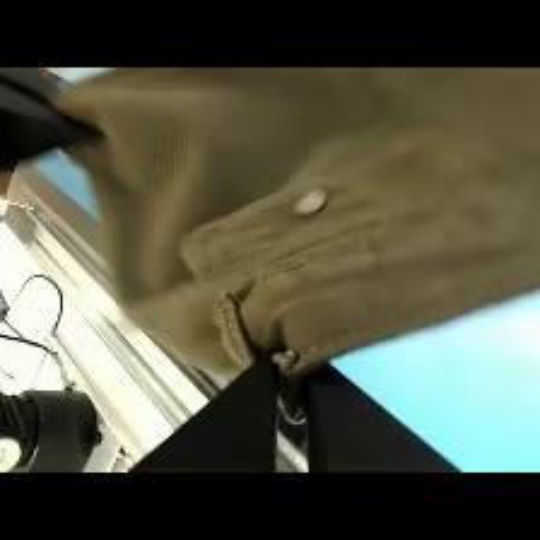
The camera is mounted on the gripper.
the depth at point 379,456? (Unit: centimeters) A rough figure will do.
10 centimeters.

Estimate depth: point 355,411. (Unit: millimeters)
122 millimeters.

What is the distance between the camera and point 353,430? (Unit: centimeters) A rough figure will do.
11 centimeters.

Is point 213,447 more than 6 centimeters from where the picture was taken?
Yes.

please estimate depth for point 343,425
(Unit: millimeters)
115 millimeters.

